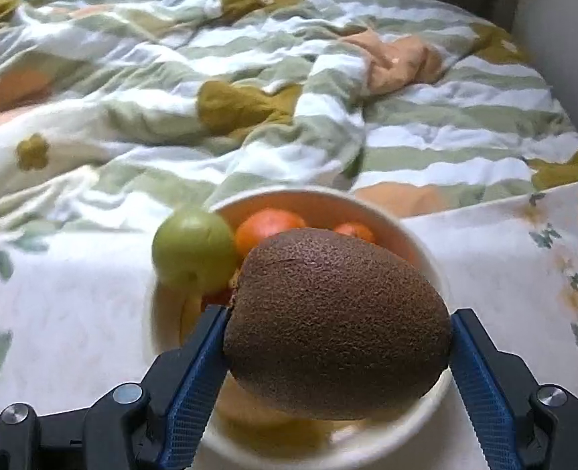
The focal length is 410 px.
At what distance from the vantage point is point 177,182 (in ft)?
1.952

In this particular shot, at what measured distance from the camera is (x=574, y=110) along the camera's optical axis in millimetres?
876

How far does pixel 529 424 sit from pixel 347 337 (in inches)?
1.82

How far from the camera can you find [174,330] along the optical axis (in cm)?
26.2

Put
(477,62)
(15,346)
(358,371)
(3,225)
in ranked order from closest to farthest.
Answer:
(358,371)
(15,346)
(3,225)
(477,62)

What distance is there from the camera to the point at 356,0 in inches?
38.80

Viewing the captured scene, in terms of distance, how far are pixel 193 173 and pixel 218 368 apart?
0.541 meters

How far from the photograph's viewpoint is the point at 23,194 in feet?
1.871

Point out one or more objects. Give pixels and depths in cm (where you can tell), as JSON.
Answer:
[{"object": "brown kiwi", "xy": [337, 324], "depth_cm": 9.6}, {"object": "white bowl", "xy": [425, 264]}]

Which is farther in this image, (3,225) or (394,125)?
(394,125)

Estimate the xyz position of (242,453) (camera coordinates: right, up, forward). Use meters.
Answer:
(-0.028, -0.118, 0.200)

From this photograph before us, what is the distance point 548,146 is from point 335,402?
77.9cm

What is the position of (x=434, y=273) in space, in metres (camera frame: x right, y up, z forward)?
(0.098, -0.027, 0.270)

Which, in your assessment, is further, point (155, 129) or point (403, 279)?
point (155, 129)

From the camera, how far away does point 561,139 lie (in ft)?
2.205

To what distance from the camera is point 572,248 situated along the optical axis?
0.322 m

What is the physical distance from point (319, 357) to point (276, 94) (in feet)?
2.290

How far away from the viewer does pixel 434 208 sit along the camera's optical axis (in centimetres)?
52.1
